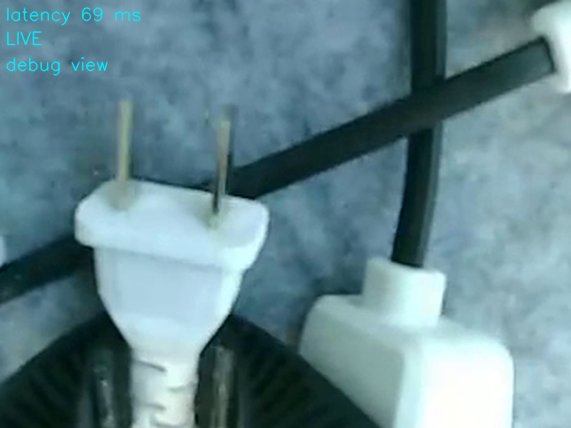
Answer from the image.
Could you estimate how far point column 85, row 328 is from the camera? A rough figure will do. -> 115mm
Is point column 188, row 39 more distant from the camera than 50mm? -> yes
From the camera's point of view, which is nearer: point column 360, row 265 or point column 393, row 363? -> point column 393, row 363
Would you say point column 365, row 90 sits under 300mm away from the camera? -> yes
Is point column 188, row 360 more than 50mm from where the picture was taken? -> yes
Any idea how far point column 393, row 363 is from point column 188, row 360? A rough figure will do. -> 29mm
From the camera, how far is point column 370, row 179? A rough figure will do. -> 124mm
